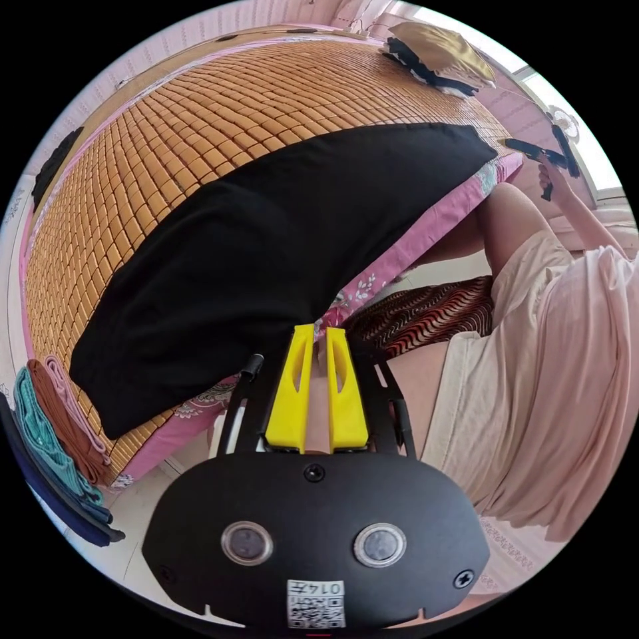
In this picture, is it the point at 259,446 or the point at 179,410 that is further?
the point at 179,410

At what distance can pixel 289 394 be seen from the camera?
76 mm

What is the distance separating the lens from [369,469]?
46 mm

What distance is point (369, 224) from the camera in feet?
0.653

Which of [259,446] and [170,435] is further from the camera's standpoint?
[170,435]

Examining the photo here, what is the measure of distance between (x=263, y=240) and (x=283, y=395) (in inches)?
6.33

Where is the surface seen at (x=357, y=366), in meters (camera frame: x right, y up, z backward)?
(0.018, -0.020, -0.092)

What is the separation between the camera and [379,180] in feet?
0.641

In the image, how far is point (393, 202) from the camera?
20.2 centimetres

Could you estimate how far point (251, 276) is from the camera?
181 mm

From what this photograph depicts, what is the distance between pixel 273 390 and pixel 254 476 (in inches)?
1.51

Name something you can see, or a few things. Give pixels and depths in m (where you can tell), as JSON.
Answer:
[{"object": "bamboo mat", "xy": [173, 133]}, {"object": "long pants", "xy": [266, 259], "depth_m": 0.181}]

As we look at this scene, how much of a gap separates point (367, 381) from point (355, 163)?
0.851ft

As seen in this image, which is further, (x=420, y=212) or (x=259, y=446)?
(x=420, y=212)

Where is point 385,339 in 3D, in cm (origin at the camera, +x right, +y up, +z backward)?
(14.2, -3.2, -40.2)

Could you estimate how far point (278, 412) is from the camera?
0.226 feet

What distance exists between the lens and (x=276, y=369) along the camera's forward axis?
8.8cm

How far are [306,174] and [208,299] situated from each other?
0.592 ft
